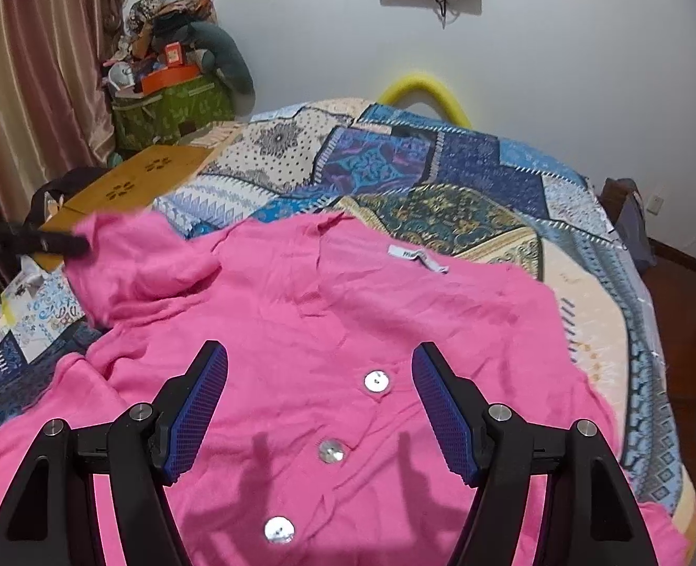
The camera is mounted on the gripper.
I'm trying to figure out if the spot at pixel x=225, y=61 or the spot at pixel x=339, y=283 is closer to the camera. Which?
The spot at pixel x=339, y=283 is the nearer one.

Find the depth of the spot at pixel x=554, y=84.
Maybe 36.2 in.

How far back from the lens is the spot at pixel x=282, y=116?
About 25.2 in.

